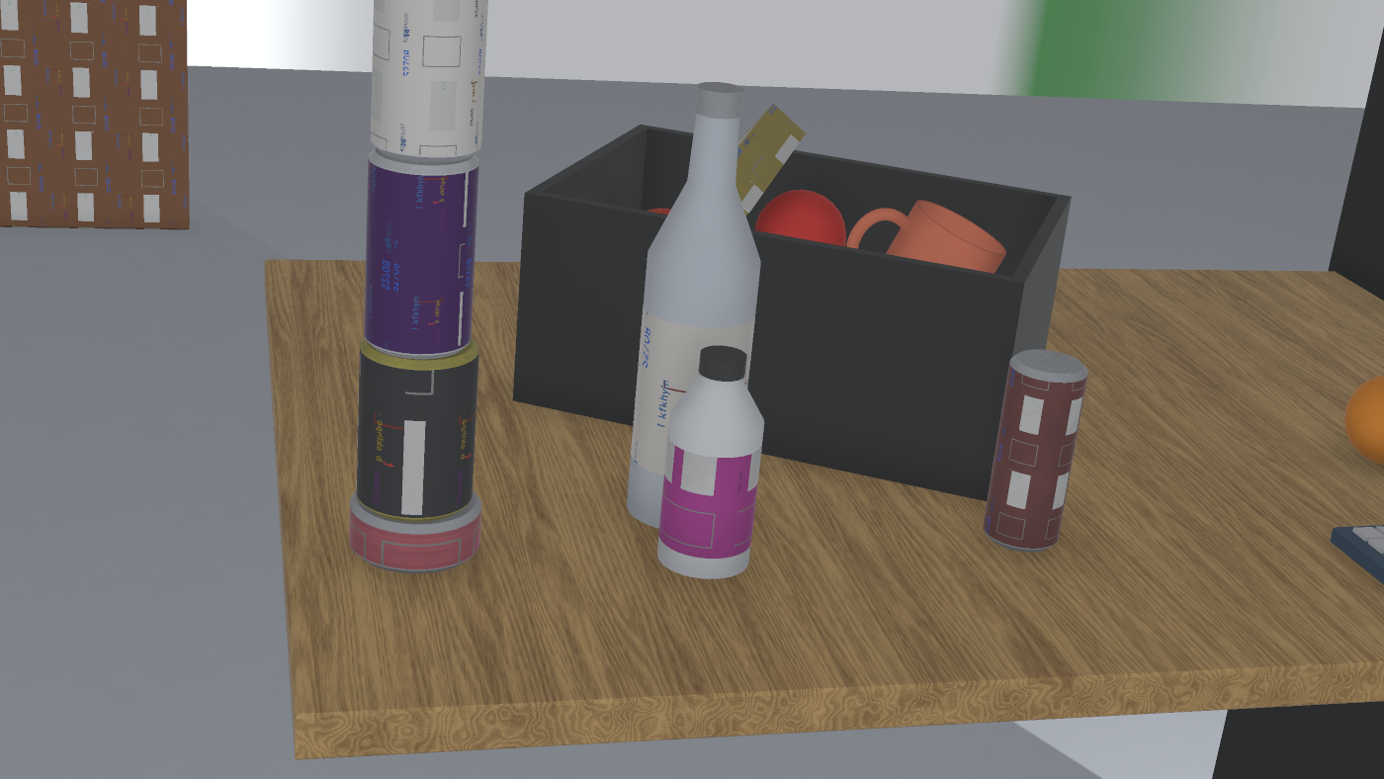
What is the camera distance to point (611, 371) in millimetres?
1415

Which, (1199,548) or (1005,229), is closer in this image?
(1199,548)

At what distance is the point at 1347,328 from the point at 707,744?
1.009 metres

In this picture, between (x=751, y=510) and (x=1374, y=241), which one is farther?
(x=1374, y=241)

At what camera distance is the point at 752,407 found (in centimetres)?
118.0

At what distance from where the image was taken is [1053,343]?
1692 millimetres

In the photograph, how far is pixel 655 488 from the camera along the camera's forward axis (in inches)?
49.40

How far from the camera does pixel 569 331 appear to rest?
1415mm

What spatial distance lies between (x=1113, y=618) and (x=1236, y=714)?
3.561 ft

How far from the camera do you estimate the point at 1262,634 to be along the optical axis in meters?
1.199

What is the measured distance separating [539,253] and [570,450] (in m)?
0.154

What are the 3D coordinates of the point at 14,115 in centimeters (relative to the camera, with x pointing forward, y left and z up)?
(400.1, 147.4, 59.7)

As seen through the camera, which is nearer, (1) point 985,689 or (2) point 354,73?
(1) point 985,689

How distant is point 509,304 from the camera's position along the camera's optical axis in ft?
5.439

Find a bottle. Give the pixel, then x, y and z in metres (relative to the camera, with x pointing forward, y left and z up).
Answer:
(692, 290), at (1.197, 0.000, 0.065)

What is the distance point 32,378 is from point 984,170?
2938 mm

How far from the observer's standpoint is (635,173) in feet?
5.250

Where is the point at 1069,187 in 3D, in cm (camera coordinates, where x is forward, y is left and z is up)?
(525.2, -107.7, 57.7)
